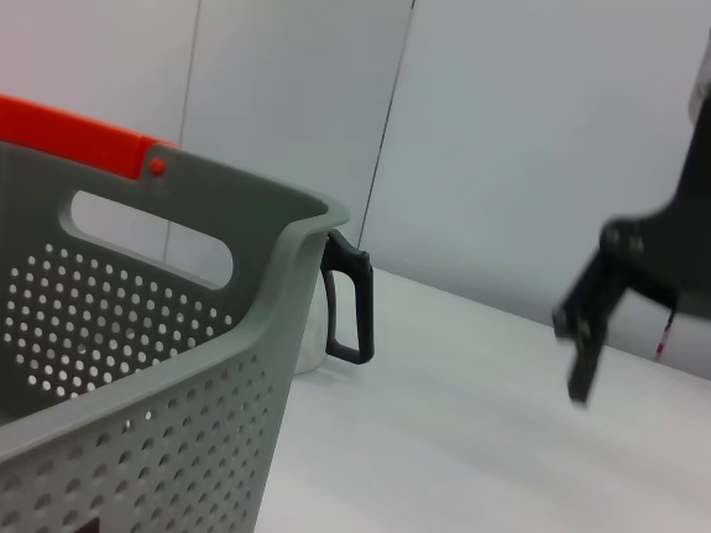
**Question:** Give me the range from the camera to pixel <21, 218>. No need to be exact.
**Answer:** 415 millimetres.

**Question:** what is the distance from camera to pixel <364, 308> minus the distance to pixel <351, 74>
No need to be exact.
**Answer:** -231 millimetres.

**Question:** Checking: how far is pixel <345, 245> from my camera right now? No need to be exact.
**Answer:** 581 millimetres.

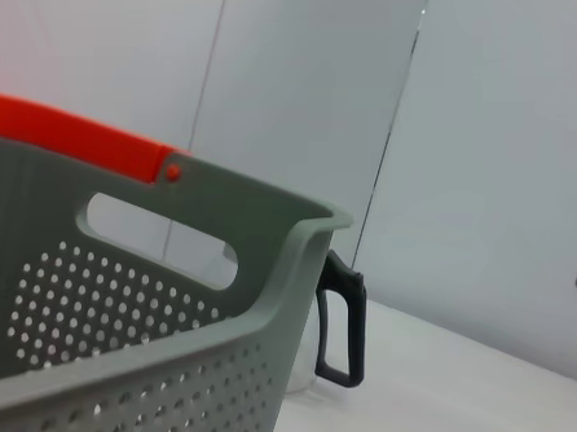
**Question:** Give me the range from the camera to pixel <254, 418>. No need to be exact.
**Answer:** 336 millimetres.

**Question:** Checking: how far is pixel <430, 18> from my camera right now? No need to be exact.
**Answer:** 937 millimetres.

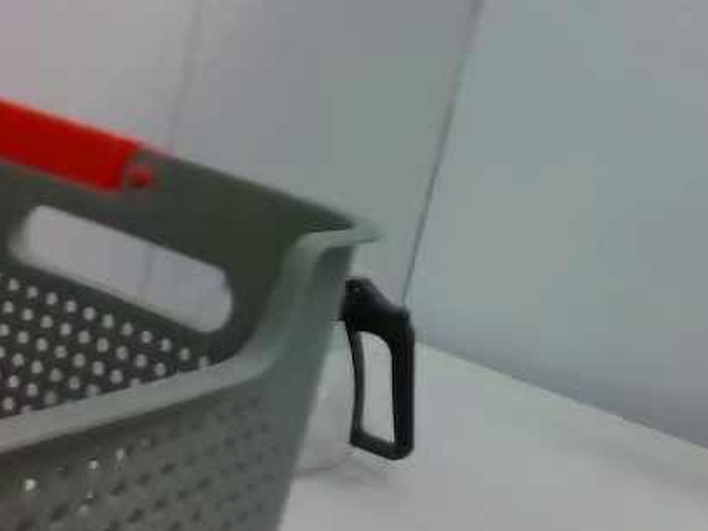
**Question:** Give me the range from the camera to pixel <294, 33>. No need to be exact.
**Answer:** 730 millimetres.

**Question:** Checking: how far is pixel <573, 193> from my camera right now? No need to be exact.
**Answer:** 934 millimetres.

